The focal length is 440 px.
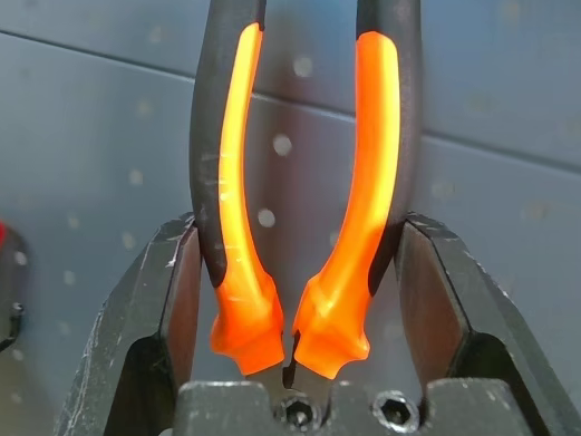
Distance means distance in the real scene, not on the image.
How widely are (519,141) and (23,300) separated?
0.202 m

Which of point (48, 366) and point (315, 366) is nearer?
point (315, 366)

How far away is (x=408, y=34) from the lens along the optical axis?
4.28 inches

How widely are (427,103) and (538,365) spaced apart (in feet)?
0.261

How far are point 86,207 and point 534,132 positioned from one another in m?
0.156

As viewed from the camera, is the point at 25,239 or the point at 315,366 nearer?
the point at 315,366

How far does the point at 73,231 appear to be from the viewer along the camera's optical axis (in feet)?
0.571

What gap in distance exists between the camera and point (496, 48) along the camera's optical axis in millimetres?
126

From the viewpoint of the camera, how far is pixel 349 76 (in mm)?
137

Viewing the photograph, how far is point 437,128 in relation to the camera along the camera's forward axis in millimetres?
135

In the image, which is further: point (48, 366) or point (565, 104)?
point (48, 366)

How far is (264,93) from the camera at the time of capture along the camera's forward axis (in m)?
0.144

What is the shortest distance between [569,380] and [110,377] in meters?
0.136

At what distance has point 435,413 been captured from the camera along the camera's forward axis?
67 millimetres

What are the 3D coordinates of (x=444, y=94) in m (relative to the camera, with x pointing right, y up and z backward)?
(0.045, 0.037, -0.132)

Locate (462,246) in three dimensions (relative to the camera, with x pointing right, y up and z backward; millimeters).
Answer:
(41, -7, -109)

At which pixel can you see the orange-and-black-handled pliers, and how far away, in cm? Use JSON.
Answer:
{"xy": [371, 166], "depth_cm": 11.6}

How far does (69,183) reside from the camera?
16.8cm
